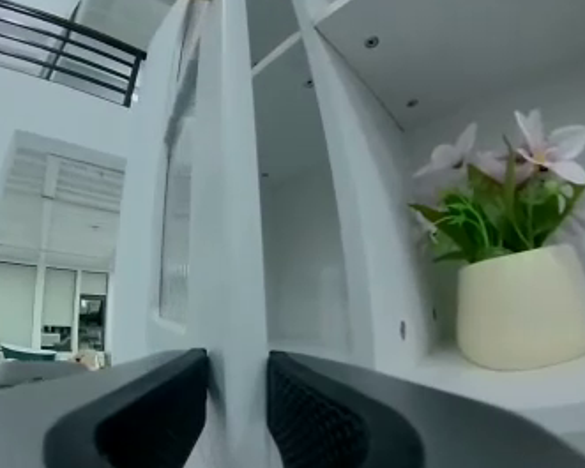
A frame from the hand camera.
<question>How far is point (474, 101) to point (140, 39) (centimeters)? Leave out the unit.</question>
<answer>409.4</answer>
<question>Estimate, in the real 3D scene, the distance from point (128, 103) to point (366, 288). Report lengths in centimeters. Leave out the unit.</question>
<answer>241.7</answer>
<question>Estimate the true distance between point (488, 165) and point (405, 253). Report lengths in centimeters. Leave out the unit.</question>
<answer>10.6</answer>
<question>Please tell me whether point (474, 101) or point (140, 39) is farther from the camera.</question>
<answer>point (140, 39)</answer>
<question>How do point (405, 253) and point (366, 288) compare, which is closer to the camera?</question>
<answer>point (366, 288)</answer>
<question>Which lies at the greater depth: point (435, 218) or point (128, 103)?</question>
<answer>point (128, 103)</answer>
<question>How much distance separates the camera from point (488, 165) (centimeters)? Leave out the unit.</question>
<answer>20.9</answer>
